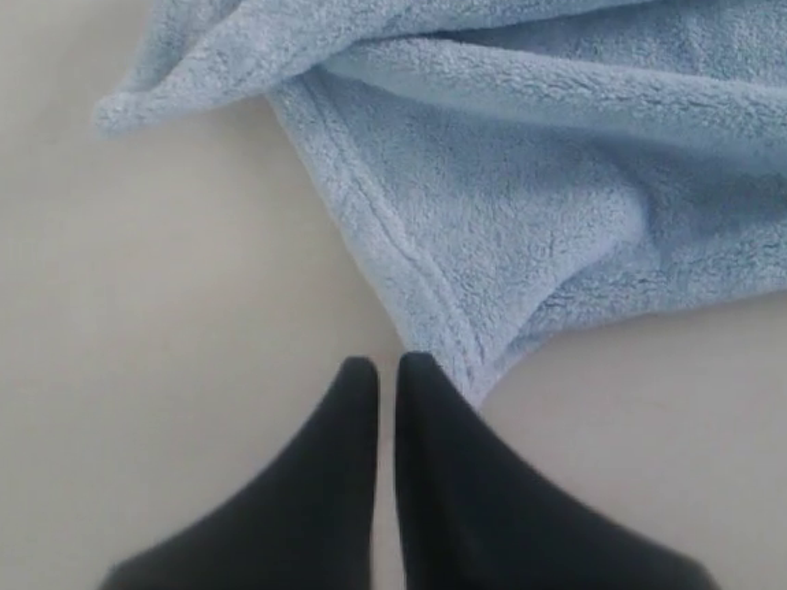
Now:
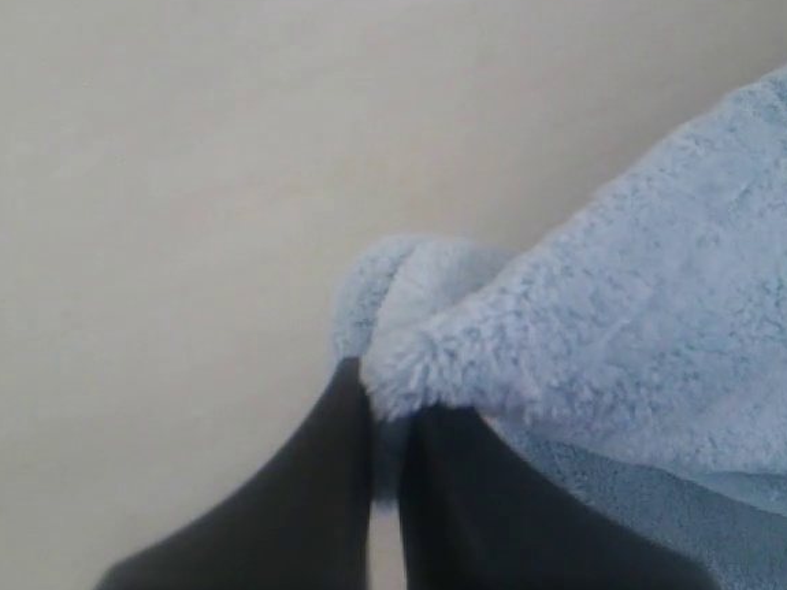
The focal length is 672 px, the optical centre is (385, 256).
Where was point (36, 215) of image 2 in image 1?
out of view
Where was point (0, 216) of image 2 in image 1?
out of view
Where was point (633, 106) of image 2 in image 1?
out of view
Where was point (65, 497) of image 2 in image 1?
out of view
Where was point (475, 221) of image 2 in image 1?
out of view
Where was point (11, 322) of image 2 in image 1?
out of view
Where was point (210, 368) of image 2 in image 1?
[8, 85]
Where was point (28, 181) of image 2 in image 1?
out of view
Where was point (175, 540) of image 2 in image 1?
on the gripper
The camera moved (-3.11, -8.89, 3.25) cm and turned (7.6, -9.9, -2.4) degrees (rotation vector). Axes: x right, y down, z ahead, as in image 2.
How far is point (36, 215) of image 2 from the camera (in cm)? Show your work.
Same point in image 1: out of view, so can't triangulate
Depth: about 34.8 cm
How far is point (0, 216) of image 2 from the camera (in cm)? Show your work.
Same point in image 1: out of view, so can't triangulate
Depth: about 35.7 cm
